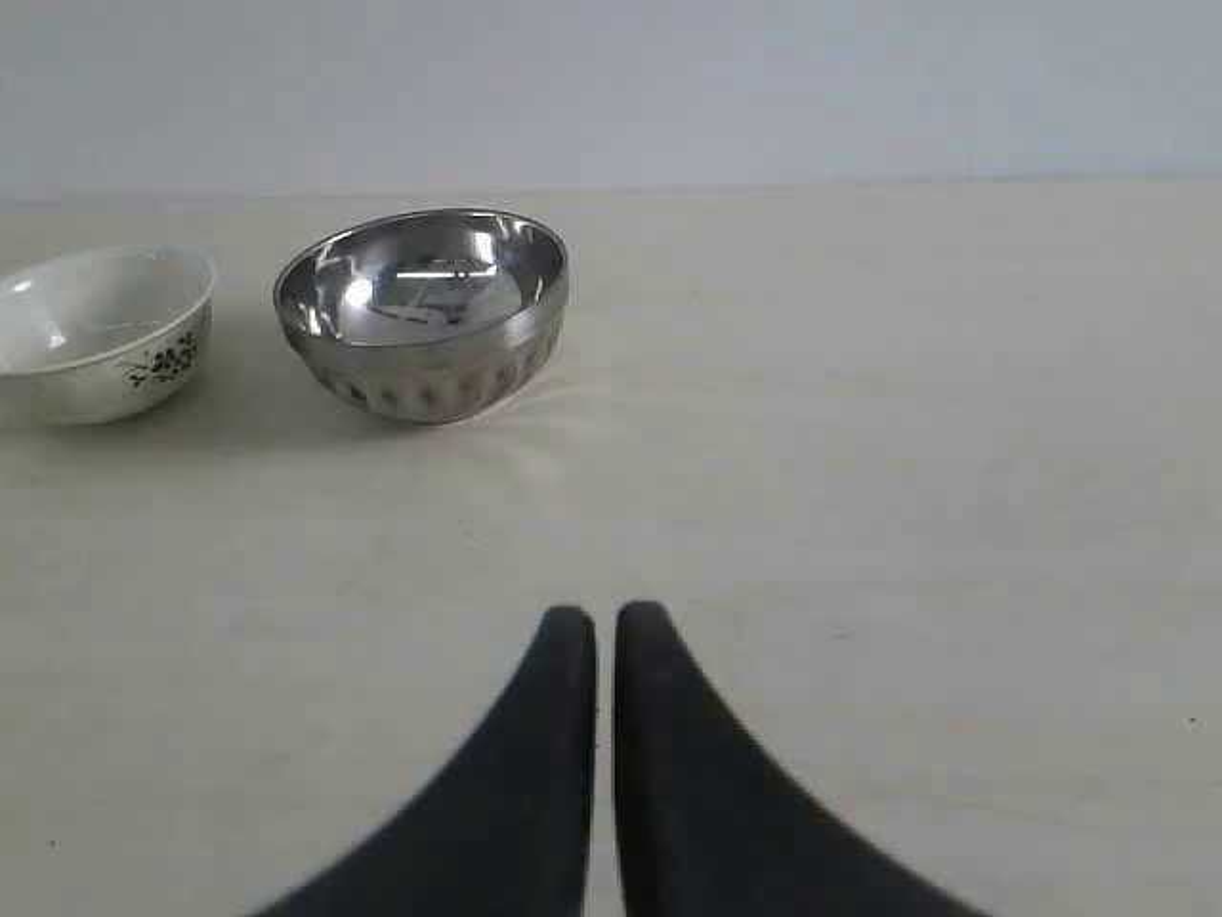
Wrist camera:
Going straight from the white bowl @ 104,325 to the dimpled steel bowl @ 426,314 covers 19 centimeters.
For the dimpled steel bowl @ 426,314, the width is 13 centimeters.
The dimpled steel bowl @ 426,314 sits 47 centimeters from the camera.
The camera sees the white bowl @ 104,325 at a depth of 52 centimeters.
